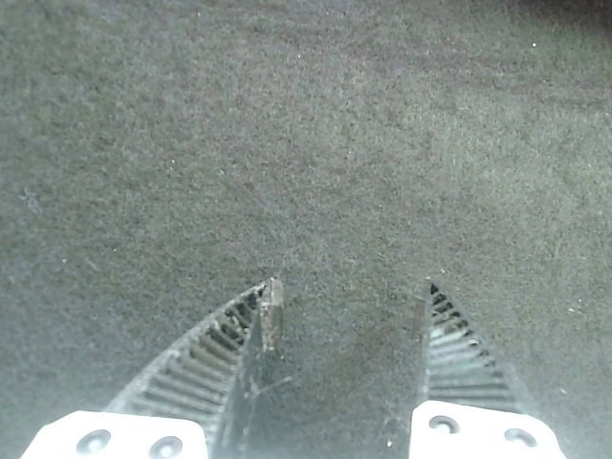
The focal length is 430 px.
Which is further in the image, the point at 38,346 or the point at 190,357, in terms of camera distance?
the point at 38,346

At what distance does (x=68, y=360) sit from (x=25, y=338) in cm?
1.5

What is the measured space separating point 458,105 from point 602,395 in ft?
0.341

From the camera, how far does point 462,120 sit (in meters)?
0.151

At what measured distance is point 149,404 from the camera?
8.8 centimetres

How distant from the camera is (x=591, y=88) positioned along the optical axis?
155 mm

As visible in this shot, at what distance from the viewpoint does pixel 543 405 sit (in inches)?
5.28

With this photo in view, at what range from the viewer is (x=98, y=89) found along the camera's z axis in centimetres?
14.8

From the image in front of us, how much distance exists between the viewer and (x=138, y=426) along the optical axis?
0.259 ft

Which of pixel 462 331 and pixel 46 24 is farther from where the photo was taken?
pixel 46 24

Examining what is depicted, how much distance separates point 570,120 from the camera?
152 millimetres

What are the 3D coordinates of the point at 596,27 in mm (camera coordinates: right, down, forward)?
(109, -73, 160)

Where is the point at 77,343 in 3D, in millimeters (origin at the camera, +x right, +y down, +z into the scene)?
(-67, 36, 131)

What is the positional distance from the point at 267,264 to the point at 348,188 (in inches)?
1.45

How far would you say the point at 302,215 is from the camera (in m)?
0.142

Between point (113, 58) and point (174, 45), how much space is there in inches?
0.84

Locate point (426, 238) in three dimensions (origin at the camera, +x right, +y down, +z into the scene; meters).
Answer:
(0.041, 0.005, 0.142)

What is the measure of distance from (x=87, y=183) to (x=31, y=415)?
0.071m

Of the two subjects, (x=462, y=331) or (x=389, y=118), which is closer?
(x=462, y=331)

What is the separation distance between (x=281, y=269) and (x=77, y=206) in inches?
2.70

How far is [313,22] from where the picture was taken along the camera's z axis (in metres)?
0.155
